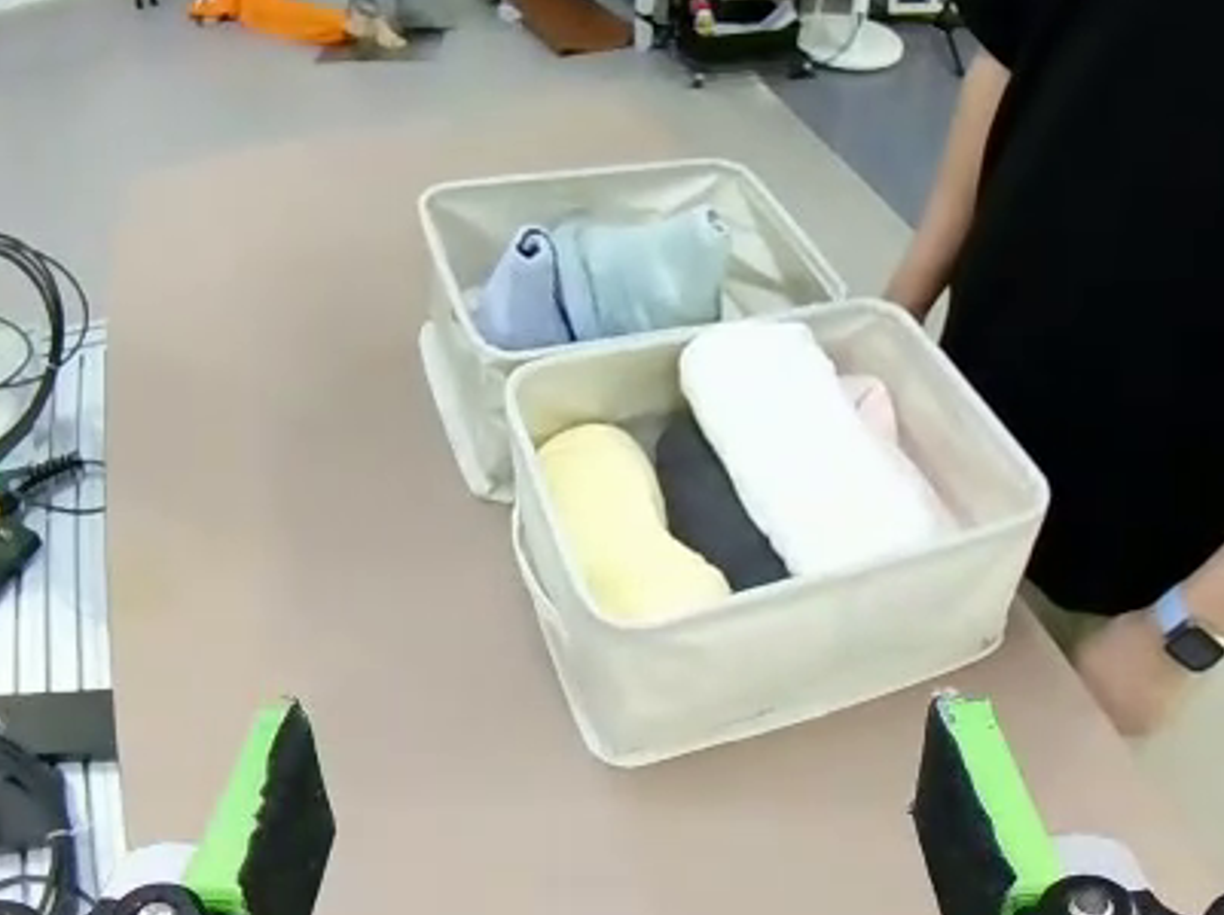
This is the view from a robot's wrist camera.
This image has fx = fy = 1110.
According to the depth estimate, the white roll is 25.9in from the camera.
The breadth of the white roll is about 3.6in.
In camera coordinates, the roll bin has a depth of 23.8in.
